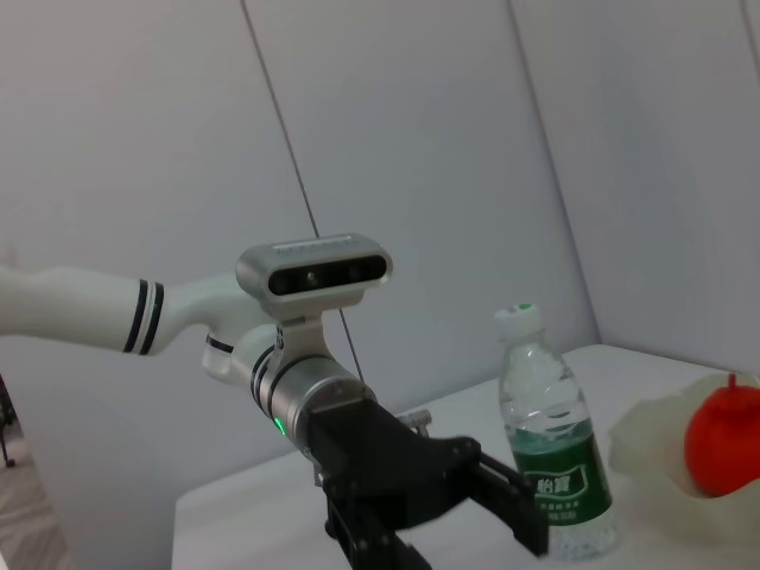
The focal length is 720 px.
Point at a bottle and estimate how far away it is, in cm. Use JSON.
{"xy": [544, 412], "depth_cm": 48.5}
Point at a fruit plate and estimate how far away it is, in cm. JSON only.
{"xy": [647, 438], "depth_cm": 56.7}
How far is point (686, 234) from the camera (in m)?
0.77
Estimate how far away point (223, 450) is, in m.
0.91
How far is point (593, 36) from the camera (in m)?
0.81
